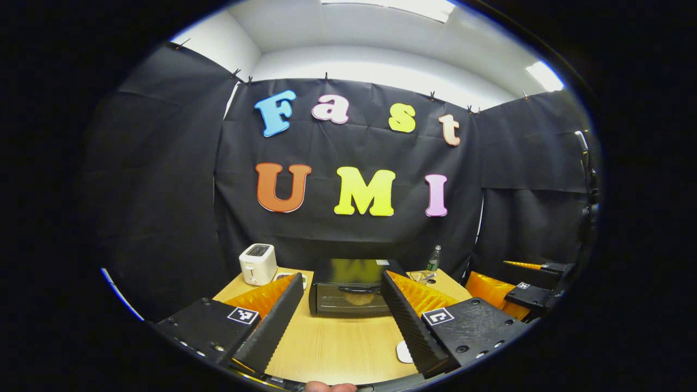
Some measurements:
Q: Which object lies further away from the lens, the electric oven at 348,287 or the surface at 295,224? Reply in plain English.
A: That would be the surface at 295,224.
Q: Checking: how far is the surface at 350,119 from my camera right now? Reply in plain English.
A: That's 0.891 m.
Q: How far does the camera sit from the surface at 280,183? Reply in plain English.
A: Looks like 0.863 m.
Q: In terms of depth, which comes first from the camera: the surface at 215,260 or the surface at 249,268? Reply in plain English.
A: The surface at 249,268 is closer to the camera.
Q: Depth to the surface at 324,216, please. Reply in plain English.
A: The surface at 324,216 sits about 0.896 m away.
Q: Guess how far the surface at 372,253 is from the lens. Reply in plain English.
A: Somewhere near 0.915 m.
